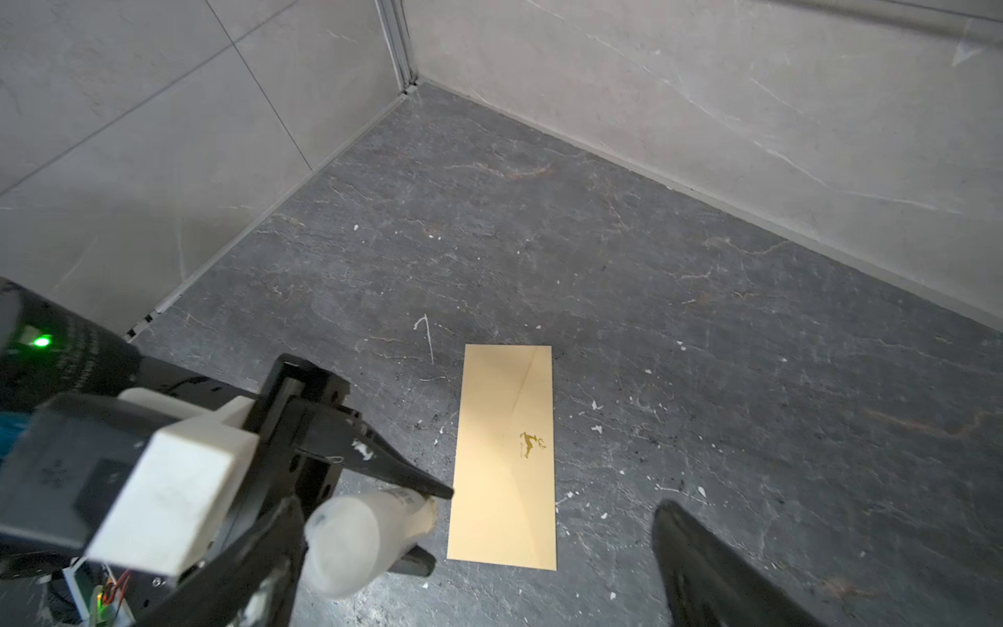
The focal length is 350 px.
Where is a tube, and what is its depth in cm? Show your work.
Position in the image: (358, 542)
Edge pixels: (335, 497), (388, 567)
Size in pixels = √((388 - 335)² + (567 - 497)²) = 88 px
Physical size ≈ 2.7 cm
Depth = focal length × physical size / size in pixels = 350 × 2.7 / 88 = 10.7 cm
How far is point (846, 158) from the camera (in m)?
0.399
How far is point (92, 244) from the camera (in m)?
0.507
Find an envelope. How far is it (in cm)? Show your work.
Position in the image: (504, 461)
Edge pixels: (455, 456), (554, 458)
Size in pixels = √((554 - 455)² + (458 - 456)²) = 99 px
Physical size ≈ 11.0 cm
Depth = focal length × physical size / size in pixels = 350 × 11.0 / 99 = 38.9 cm
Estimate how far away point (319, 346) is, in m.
0.482
